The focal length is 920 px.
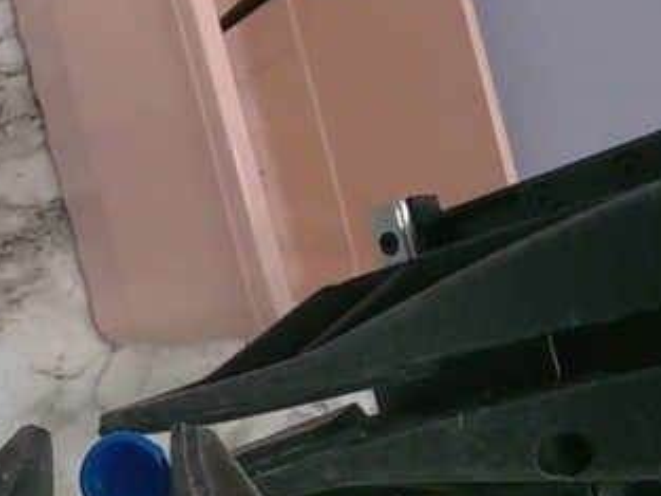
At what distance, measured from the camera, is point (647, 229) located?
0.165 m

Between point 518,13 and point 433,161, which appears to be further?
point 518,13

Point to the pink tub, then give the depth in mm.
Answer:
(136, 131), 392 mm

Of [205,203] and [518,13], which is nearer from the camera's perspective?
[205,203]

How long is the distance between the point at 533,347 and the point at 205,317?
0.751 feet

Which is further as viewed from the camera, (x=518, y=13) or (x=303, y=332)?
(x=518, y=13)

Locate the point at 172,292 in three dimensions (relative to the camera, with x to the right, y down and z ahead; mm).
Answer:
(-70, 19, 396)

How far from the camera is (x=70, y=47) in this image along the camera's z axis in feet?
1.375

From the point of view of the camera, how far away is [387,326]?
6.70 inches

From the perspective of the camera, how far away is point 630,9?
748mm

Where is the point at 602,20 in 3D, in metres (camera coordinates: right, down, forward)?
(0.201, -0.171, 0.761)

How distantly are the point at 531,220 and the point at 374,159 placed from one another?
0.357 meters

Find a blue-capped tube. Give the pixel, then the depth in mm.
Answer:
[123, 478], 129 mm

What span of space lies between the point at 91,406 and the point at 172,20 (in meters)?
0.197

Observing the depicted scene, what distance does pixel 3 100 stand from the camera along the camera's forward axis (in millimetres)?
440

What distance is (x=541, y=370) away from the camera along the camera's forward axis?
0.172 meters

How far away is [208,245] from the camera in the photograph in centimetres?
36.9

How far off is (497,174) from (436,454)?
356mm

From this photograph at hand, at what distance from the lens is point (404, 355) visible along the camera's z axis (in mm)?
169
